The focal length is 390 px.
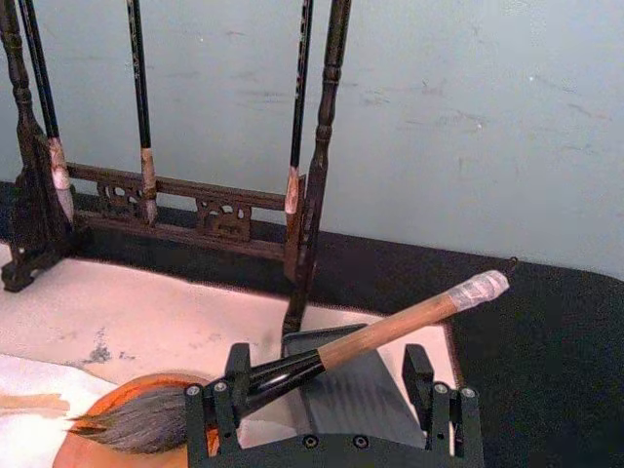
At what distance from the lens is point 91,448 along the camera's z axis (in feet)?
0.724

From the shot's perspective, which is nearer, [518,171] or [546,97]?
[546,97]

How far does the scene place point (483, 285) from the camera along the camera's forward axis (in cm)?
21.1

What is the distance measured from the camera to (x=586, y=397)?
29.3 cm

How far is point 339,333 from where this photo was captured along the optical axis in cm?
25.4

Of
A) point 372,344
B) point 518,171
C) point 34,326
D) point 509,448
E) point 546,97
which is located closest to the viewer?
point 372,344

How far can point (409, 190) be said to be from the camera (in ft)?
1.508

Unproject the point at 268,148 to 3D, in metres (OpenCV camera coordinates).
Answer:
(-0.050, -0.104, 0.465)

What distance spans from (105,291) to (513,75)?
1.474 ft

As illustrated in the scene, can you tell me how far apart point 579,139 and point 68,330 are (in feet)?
1.710

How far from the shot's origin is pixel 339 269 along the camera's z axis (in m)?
0.419

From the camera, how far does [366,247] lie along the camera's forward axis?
1.530 feet

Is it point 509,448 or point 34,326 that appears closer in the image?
point 509,448

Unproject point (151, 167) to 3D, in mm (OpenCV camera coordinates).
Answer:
(-127, -54, 307)

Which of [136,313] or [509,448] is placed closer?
[509,448]

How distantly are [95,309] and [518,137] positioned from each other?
45.2 centimetres

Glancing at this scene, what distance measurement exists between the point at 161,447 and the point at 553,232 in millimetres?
461

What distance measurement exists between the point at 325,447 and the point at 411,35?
396 millimetres

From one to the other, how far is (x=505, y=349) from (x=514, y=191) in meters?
0.196

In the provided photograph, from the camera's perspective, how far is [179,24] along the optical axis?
418mm

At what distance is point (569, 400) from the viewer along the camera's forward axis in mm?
289

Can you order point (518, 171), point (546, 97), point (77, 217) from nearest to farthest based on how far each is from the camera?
point (77, 217), point (546, 97), point (518, 171)

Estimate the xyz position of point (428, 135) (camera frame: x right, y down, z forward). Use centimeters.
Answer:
(13.2, -11.1, 42.7)
